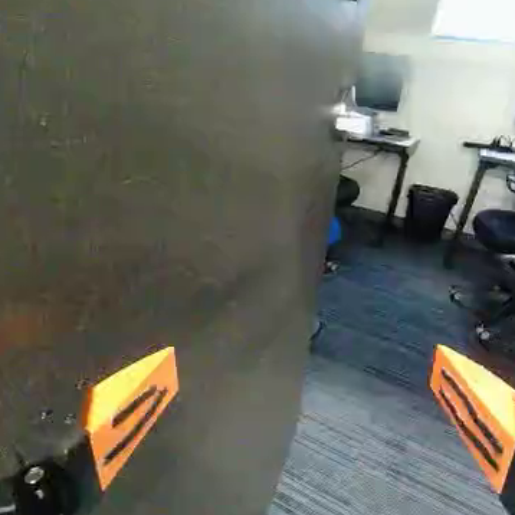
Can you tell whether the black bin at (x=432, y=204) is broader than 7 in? yes
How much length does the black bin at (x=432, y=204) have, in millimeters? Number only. 432
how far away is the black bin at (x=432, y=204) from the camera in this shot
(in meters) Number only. 2.694
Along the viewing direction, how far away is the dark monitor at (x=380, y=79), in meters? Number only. 2.536
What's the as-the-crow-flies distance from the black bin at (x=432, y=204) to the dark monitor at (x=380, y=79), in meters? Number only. 1.013
